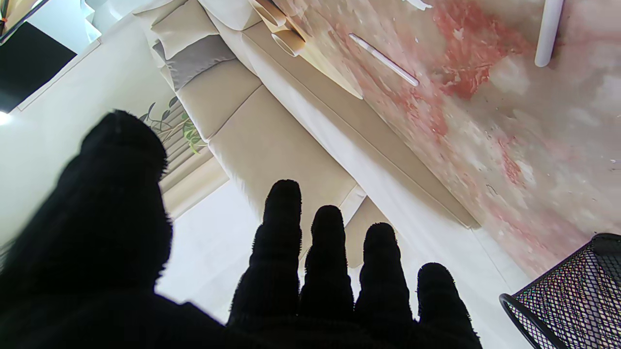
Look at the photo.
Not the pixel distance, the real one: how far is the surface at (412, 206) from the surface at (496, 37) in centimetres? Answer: about 37.7 cm
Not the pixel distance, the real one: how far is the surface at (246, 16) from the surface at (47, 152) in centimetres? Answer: about 74.4 cm
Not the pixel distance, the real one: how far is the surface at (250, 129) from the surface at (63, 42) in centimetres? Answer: about 344.7 cm
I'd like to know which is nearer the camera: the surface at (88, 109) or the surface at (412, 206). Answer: the surface at (412, 206)
